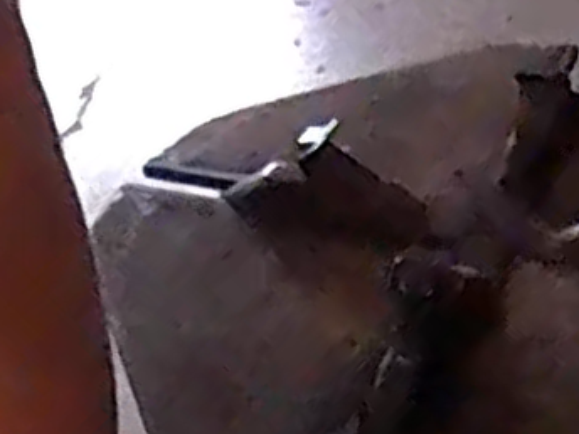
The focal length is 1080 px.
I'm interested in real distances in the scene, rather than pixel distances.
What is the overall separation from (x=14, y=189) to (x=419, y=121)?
564 millimetres

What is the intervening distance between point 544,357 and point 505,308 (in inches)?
2.19

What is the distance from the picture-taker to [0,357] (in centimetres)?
43.7

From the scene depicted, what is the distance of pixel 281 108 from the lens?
945 mm

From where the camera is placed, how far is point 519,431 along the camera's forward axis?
62.7cm

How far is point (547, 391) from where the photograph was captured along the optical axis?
25.69 inches

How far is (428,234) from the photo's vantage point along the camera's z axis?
80.9cm

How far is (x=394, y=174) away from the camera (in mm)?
877

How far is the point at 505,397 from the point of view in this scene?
653 millimetres

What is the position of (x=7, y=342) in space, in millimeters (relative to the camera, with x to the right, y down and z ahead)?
(-108, 49, 436)

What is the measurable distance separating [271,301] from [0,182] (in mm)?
381

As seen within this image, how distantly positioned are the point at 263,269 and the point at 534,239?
0.20 metres

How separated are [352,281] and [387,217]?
7.5 cm

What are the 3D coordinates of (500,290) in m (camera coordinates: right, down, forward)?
(0.147, 0.050, 0.738)

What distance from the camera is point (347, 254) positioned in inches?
31.71

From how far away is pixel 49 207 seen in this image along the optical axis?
42.4 centimetres

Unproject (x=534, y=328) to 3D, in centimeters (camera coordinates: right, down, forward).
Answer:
(16.3, 7.4, 70.3)
